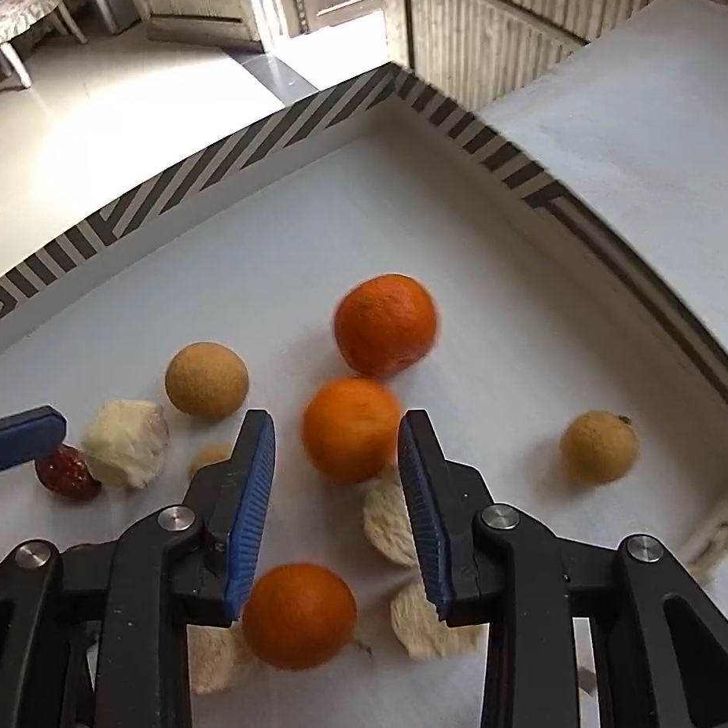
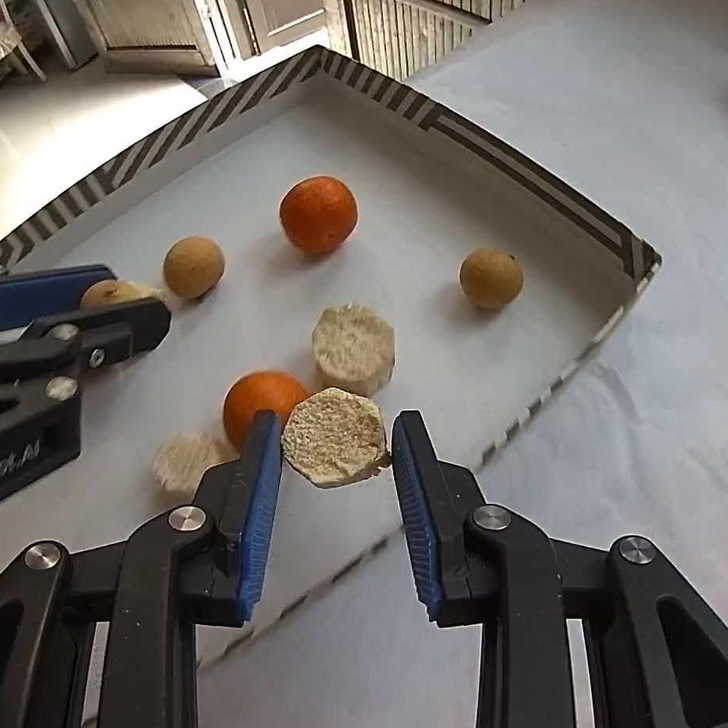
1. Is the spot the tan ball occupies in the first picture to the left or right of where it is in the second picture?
left
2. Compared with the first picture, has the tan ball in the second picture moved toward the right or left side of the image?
right
